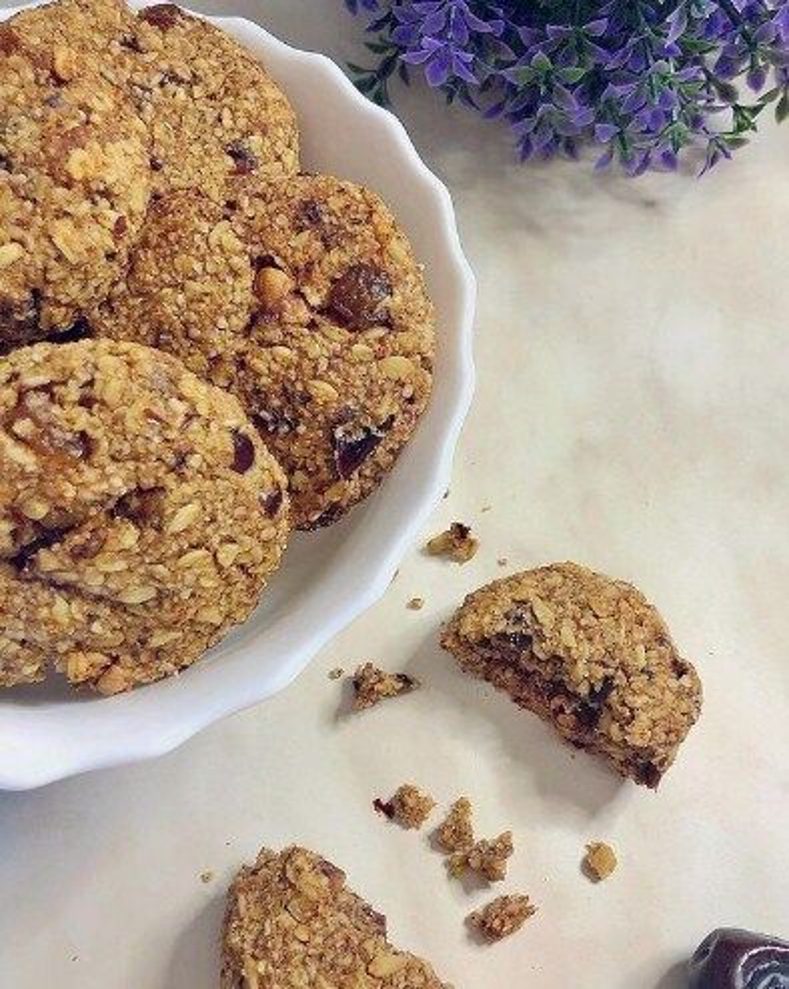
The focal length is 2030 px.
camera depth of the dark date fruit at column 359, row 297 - 409 mm
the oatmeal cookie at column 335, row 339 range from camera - 406 mm
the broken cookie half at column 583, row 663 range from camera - 460 mm
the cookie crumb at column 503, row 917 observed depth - 456 mm
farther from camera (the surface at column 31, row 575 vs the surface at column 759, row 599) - the surface at column 759, row 599
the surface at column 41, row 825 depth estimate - 460 mm
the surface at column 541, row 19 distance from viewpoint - 494 mm
